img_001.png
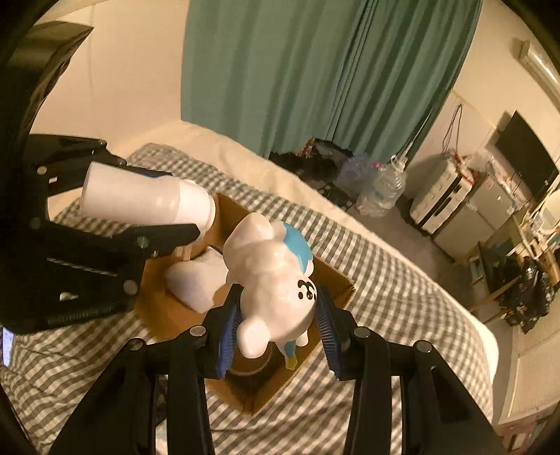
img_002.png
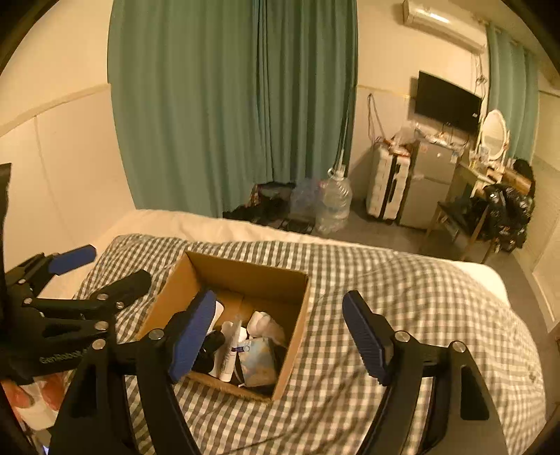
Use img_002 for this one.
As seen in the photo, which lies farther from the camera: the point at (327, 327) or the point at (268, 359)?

point at (327, 327)

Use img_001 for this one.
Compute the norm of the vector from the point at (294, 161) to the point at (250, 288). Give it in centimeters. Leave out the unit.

151.9

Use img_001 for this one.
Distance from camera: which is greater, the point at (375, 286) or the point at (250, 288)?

point at (375, 286)

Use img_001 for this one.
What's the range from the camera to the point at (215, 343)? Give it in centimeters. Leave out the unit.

7.4

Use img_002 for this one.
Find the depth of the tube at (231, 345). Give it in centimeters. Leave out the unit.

30.1

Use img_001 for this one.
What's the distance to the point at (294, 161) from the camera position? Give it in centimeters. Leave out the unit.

150.3

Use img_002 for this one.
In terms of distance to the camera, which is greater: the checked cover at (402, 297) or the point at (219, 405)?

checked cover at (402, 297)

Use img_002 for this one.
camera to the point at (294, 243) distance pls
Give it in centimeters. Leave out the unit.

47.7

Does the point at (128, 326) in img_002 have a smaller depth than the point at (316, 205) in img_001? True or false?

True.

